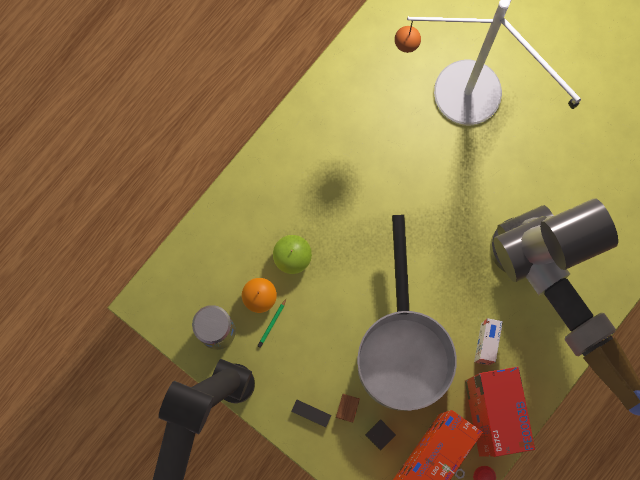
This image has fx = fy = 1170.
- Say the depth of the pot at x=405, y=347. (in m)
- around 2.09 m
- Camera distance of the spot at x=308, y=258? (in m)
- around 2.08 m
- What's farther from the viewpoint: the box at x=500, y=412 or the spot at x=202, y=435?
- the spot at x=202, y=435
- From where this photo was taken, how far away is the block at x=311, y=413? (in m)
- around 2.06 m
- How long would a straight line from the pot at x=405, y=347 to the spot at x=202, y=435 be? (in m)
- around 0.90 m
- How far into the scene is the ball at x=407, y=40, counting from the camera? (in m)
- around 1.85 m
